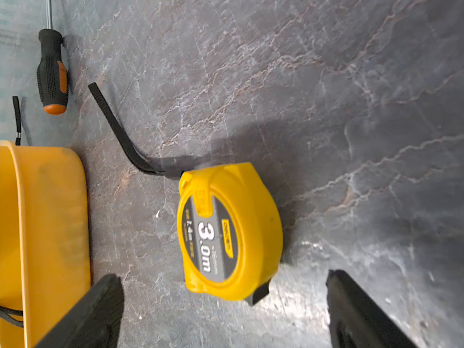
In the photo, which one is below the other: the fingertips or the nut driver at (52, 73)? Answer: The fingertips
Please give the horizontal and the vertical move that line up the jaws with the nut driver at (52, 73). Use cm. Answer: Left by 19.7 cm, up by 1.2 cm
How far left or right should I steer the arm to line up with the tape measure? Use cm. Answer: Right by 0.3 cm
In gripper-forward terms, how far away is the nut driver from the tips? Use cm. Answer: Around 24.7 cm
